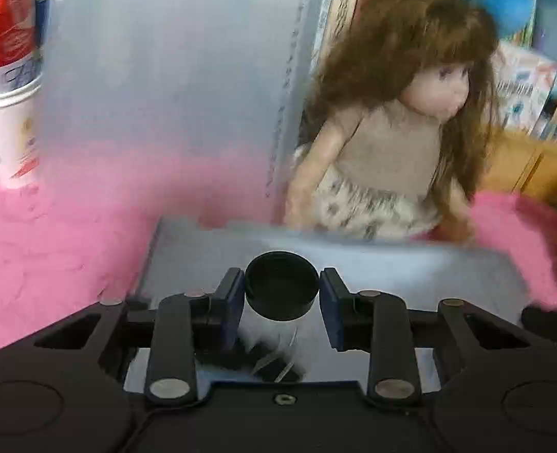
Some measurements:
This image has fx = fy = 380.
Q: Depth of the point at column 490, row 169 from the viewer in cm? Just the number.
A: 42.0
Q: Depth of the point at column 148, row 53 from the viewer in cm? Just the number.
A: 26.2
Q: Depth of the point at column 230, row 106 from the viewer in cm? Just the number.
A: 28.6
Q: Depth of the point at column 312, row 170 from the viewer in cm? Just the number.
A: 31.2
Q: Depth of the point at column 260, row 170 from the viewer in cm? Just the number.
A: 31.0
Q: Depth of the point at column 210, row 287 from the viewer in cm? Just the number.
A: 26.1
